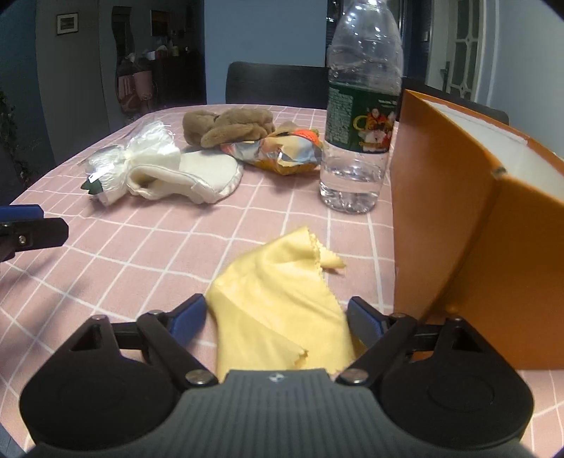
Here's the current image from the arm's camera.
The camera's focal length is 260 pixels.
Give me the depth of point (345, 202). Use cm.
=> 24.4 cm
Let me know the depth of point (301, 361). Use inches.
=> 4.8 in
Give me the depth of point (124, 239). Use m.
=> 0.210 m
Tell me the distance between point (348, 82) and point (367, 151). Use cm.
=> 6.1 cm
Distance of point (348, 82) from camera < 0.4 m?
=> Yes
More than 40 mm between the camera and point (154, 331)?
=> Yes
